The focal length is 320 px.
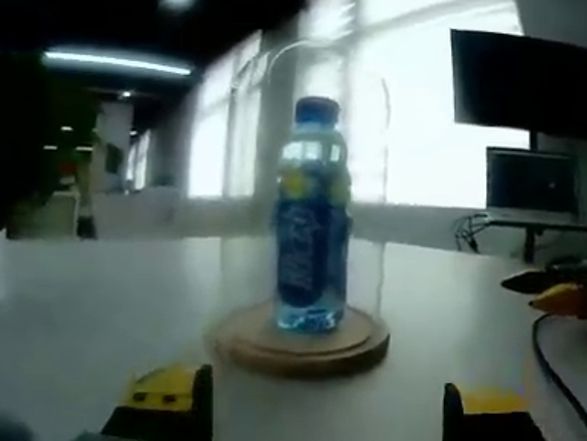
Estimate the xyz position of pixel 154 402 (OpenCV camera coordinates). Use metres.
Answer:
(-0.043, 0.052, 0.078)

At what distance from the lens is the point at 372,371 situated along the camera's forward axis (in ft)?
0.744

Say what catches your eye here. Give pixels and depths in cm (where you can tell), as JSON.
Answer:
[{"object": "black cable", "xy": [570, 394]}, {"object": "white table", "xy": [116, 327], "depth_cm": 28.4}, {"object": "blue Mizone bottle", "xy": [311, 223], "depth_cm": 26.4}, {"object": "clear glass dome cover", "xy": [368, 142]}]

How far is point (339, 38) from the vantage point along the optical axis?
2107mm

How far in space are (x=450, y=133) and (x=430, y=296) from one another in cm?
128.3

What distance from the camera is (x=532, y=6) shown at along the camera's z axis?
39.47 inches

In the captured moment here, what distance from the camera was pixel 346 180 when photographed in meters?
0.275

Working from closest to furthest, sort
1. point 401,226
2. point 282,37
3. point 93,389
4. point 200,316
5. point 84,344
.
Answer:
point 93,389
point 84,344
point 200,316
point 401,226
point 282,37

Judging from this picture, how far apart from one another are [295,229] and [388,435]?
0.174 m

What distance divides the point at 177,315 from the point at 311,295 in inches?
6.78

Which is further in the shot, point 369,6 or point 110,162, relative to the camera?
point 110,162

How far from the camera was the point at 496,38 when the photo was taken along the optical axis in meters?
0.867

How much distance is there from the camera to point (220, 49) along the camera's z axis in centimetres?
372.7

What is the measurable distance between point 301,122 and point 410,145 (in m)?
1.520

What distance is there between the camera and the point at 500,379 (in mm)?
189

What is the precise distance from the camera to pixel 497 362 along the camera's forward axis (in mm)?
216

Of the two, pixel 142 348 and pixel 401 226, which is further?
pixel 401 226

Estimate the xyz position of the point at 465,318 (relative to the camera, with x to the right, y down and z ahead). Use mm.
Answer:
(207, 119, 339)
